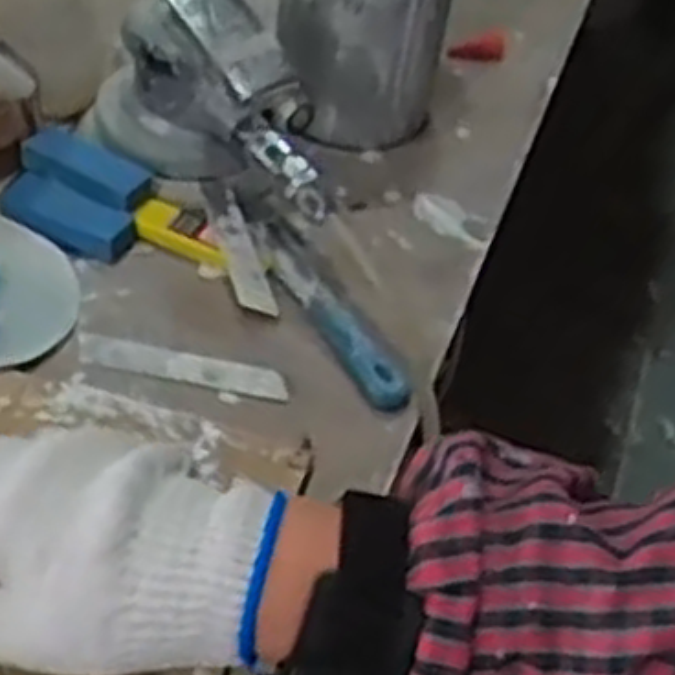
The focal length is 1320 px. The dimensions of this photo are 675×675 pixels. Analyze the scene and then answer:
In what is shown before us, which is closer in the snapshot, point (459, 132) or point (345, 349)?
point (345, 349)

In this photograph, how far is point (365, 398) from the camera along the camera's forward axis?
2.056 ft

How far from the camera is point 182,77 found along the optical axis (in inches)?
27.16

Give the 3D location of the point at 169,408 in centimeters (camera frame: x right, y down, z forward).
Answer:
(-7.8, 3.3, 60.5)

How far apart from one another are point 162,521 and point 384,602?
0.074 meters

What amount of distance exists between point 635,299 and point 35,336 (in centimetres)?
140.2

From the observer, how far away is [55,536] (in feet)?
1.329

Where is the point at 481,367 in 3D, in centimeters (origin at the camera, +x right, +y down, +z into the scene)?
(21.2, 4.5, 196.6)

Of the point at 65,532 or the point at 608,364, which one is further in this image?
the point at 608,364

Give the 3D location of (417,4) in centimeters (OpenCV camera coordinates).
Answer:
(4.2, -17.6, 71.7)

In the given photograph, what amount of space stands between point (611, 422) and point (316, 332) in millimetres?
1395

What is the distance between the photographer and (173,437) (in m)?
0.591

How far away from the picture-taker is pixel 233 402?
616 mm

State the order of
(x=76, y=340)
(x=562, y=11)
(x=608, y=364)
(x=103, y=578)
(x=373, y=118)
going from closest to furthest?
(x=103, y=578) → (x=76, y=340) → (x=373, y=118) → (x=562, y=11) → (x=608, y=364)

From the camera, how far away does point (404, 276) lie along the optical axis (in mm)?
692

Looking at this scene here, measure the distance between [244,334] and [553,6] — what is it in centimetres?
41.8

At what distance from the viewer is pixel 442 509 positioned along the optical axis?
1.349ft

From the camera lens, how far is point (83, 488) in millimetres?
414

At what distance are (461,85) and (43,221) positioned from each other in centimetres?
30.2

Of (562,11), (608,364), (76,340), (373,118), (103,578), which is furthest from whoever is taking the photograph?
(608,364)

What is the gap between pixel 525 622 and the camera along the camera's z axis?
401mm

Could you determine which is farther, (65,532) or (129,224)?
(129,224)

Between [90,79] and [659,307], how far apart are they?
1.298 meters
